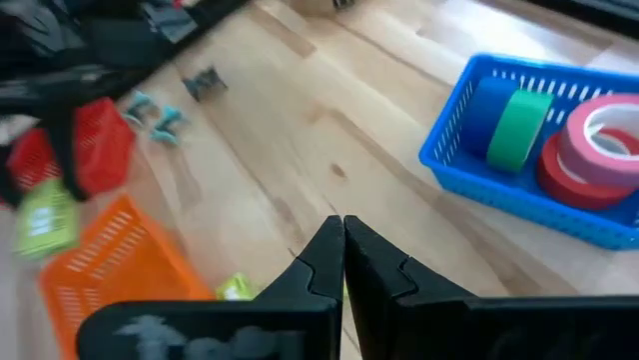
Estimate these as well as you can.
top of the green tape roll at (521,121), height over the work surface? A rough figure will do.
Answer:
Measured up from the work surface, the highest point of the green tape roll at (521,121) is at 0.06 meters.
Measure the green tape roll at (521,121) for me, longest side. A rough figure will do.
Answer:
In real life, the green tape roll at (521,121) is about 0.06 meters long.
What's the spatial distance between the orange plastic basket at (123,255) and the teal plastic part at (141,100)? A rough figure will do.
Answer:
In the real scene, the orange plastic basket at (123,255) and the teal plastic part at (141,100) are separated by 0.23 meters, point to point.
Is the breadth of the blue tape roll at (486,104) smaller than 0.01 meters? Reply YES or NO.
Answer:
NO.
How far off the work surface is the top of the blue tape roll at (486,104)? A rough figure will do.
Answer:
The top of the blue tape roll at (486,104) is 0.06 meters above the work surface.
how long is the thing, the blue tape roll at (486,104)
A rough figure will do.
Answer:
The maximum extent of the blue tape roll at (486,104) is roughly 0.06 meters.
